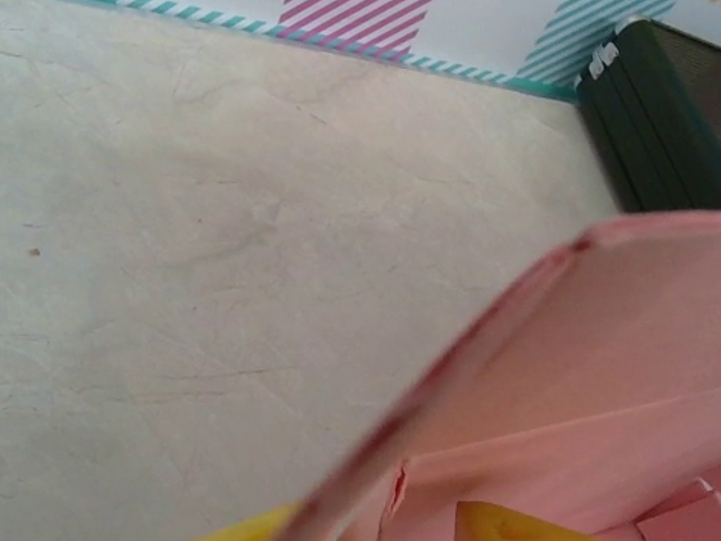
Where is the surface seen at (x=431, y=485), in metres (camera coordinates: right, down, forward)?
(0.012, 0.035, 0.095)

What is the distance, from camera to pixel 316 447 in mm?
209

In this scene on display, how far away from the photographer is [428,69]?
1.359 ft

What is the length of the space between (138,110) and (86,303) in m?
0.102

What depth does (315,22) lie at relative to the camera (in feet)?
1.205

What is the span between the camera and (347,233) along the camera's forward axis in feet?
0.900

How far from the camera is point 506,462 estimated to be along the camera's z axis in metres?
0.098

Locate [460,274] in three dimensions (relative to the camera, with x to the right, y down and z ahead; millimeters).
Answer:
(48, 2, 285)

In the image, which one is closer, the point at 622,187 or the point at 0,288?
the point at 0,288

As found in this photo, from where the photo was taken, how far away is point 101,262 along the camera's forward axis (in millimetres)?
222

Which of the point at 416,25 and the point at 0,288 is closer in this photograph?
the point at 0,288

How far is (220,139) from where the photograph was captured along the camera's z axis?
0.279 m

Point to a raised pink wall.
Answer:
(624, 355)

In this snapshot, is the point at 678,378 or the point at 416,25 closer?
the point at 678,378

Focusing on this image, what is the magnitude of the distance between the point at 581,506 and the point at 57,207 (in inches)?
8.13

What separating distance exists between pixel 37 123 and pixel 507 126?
25.8cm

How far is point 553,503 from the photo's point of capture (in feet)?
0.455
